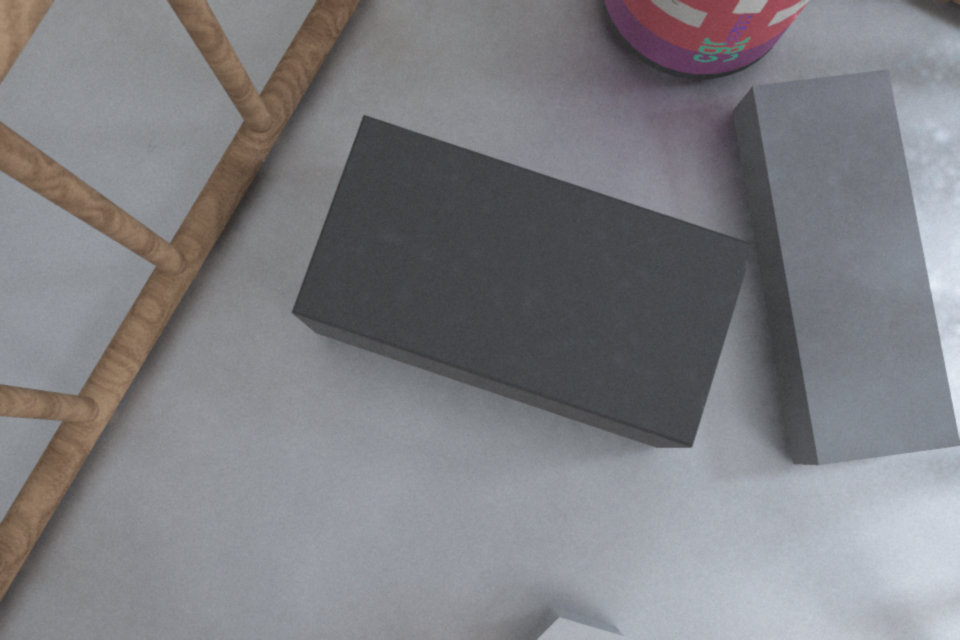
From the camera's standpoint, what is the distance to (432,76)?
0.310 metres

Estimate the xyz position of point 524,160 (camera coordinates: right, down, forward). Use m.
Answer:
(0.014, -0.049, 0.307)

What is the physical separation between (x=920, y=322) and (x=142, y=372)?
224 mm

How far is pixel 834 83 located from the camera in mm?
290

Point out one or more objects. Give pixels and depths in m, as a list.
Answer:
- box (523,285): 0.255 m

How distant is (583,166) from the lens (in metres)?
0.307

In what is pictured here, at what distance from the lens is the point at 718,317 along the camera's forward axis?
0.836ft

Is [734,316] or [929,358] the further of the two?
[734,316]

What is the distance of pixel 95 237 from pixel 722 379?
19.2 centimetres

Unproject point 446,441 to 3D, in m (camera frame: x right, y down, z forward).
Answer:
(-0.010, 0.036, 0.295)

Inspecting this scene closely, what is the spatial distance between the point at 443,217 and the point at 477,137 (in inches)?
2.34

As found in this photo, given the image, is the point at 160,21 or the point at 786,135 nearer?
the point at 786,135

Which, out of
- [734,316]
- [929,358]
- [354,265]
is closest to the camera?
[354,265]

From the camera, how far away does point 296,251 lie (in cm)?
30.2

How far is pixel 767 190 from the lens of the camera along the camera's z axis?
0.945ft

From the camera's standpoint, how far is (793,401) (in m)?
0.289

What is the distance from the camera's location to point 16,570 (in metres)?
0.280

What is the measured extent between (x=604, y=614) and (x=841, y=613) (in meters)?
0.069
